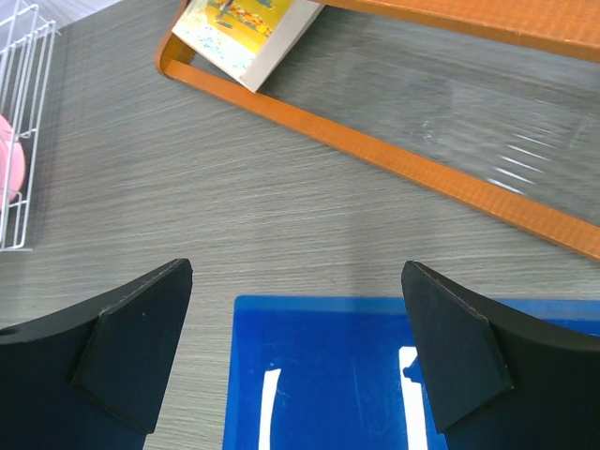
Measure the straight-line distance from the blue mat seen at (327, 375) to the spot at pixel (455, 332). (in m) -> Close to 0.228m.
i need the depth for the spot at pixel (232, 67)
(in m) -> The camera is 0.335m from the spot at pixel (232, 67).
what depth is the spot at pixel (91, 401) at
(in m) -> Maybe 0.080m.
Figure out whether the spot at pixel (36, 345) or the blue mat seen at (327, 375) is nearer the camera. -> the spot at pixel (36, 345)
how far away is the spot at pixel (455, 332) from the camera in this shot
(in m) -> The camera is 0.098m from the spot at pixel (455, 332).
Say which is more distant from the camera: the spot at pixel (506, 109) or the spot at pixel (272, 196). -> The spot at pixel (272, 196).
